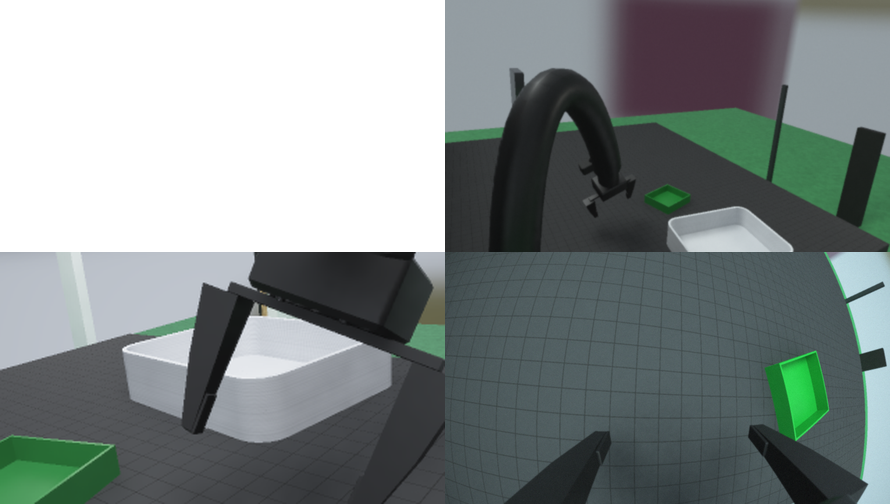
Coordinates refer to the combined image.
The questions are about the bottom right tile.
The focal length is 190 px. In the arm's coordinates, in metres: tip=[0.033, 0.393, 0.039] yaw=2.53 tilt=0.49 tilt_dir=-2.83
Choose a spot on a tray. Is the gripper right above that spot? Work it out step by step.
Tray: at (799, 393)
Going straight down, the gripper lands at: (657, 428)
Gap right in the picture ≈ 0.218 m
Gap up in the picture ≈ 0.028 m
Picture right, in the arm's axes = (cos(yaw), sin(yaw)) = (cos(2.53), sin(2.53)) = (-0.819, 0.574)
Picture up, in the arm's axes = (-sin(yaw), cos(yaw)) = (-0.574, -0.819)
Move = gap right × picture right + gap up × picture up = 0.218 × (-0.819, 0.574) + 0.028 × (-0.574, -0.819) = (-0.195, 0.102) m
Target = tip + move = (0.033, 0.393) + (-0.195, 0.102) = (-0.162, 0.495) m
Length of the move = √((-0.195)² + 0.102²) = 0.220 m
Lined up (within 0.02 m)? 0.220 ≥ 0.02, so no
